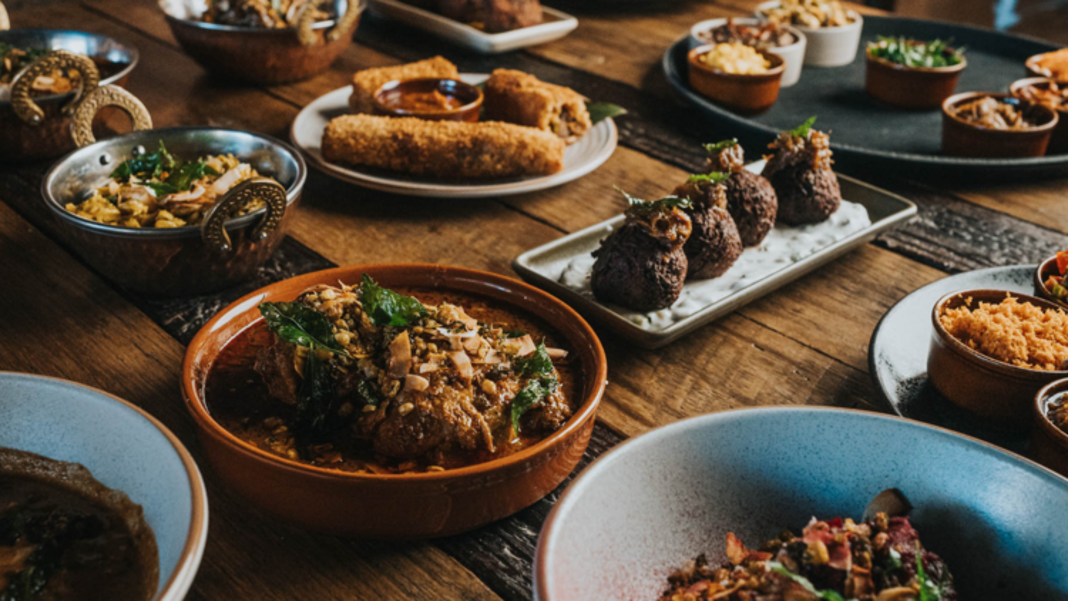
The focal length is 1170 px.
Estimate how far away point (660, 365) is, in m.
0.615
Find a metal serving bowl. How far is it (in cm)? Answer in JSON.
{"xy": [187, 244], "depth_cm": 61.5}
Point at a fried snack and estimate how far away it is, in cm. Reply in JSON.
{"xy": [442, 147], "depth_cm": 76.2}
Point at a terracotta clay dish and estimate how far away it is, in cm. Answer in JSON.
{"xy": [393, 396], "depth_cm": 51.4}
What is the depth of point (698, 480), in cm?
48.8
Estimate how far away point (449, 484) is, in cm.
48.3
